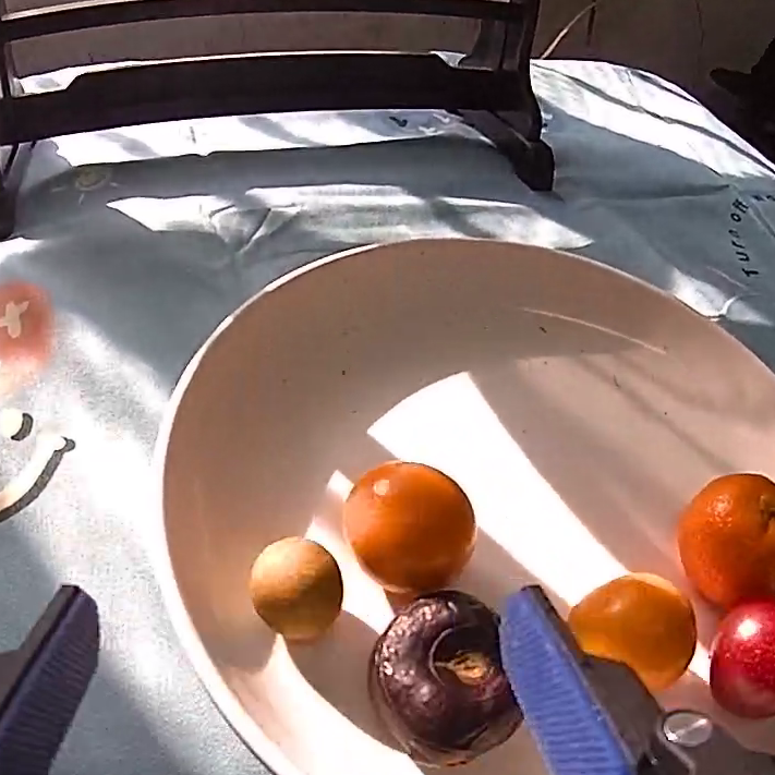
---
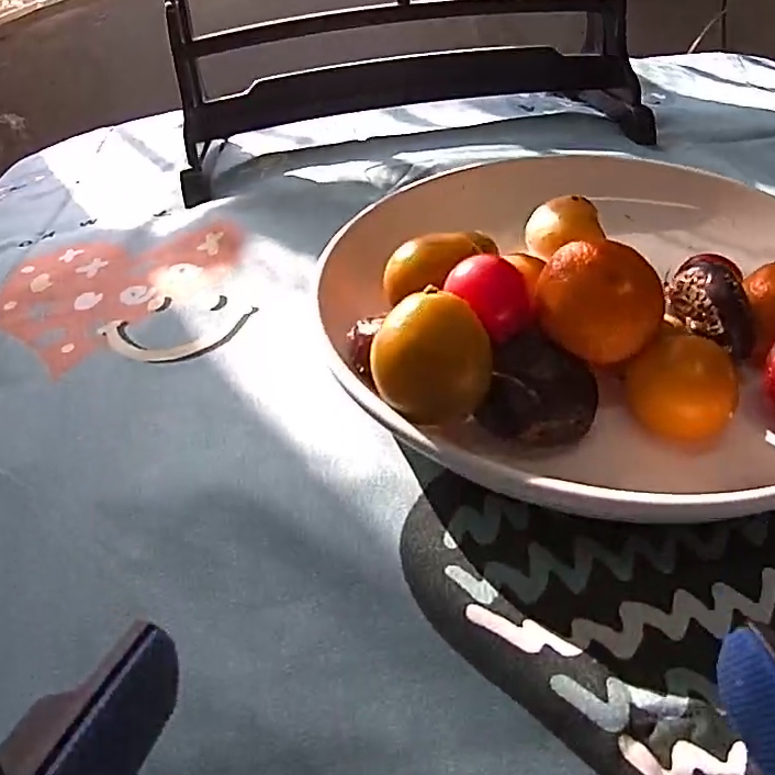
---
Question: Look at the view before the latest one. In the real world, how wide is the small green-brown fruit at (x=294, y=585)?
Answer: 2.7 cm

